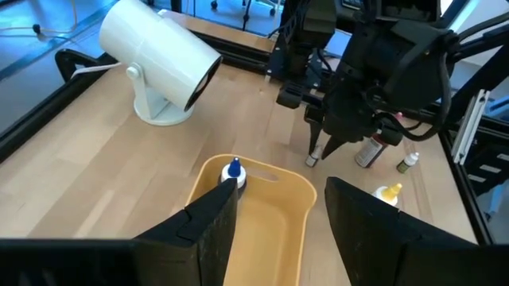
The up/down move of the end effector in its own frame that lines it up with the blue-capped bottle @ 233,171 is 7.0 cm down.
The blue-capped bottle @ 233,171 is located 18.1 cm from the end effector's fingertips.
